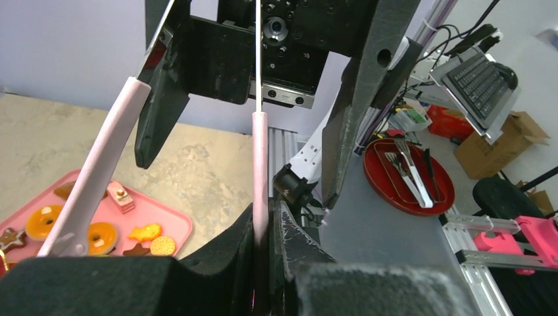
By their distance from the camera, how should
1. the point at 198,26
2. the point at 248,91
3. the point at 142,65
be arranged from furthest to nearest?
1. the point at 248,91
2. the point at 198,26
3. the point at 142,65

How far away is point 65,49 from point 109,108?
0.181 metres

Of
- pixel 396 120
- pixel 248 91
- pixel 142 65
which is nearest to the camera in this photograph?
pixel 142 65

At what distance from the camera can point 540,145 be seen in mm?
2167

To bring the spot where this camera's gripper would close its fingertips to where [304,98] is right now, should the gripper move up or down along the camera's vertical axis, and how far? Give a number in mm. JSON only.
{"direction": "up", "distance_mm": 68}

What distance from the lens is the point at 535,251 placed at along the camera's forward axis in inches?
31.37

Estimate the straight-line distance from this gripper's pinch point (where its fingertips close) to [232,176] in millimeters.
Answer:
607

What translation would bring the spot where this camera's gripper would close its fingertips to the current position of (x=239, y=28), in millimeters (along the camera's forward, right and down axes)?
(18, -18, -103)

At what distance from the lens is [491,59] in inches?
35.52

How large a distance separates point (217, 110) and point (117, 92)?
0.283m

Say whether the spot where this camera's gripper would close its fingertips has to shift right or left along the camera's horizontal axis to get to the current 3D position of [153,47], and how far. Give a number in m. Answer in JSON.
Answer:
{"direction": "left", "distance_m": 0.054}

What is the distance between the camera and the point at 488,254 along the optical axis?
754mm

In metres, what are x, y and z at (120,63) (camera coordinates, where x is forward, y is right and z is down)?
(0.736, -0.429, -0.255)

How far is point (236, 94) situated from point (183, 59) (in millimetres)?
40

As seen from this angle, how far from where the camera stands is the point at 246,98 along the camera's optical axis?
0.630 ft

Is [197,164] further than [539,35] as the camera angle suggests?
No

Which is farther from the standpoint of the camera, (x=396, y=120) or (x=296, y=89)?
(x=396, y=120)

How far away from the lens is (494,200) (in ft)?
4.134

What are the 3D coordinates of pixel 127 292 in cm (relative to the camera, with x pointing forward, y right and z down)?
(3.1, -1.7, 1.5)

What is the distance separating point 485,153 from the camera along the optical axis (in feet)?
7.631

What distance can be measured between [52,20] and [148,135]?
782 millimetres

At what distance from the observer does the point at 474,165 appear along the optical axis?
2408 mm

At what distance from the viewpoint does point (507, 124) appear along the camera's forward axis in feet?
7.224

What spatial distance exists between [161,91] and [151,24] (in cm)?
3.4

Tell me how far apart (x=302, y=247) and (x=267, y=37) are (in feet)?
0.470

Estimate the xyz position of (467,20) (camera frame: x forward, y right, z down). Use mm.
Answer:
(2206, 1455, -1104)

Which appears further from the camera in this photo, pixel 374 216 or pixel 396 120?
pixel 396 120
